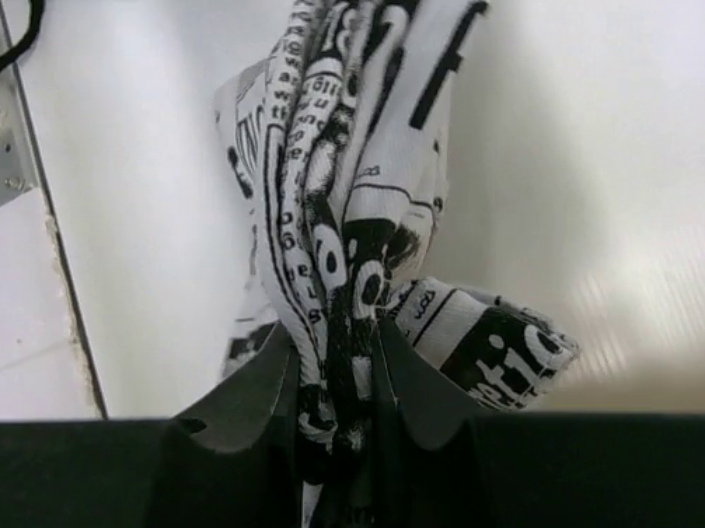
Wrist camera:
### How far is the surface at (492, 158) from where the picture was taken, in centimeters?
around 31.8 cm

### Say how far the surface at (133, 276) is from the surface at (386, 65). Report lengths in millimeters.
around 322 mm

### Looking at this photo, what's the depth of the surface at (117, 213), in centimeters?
around 40.9 cm

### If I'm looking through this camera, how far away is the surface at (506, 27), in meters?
around 0.316 m

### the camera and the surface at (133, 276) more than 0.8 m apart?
no

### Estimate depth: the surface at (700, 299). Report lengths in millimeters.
around 286 mm

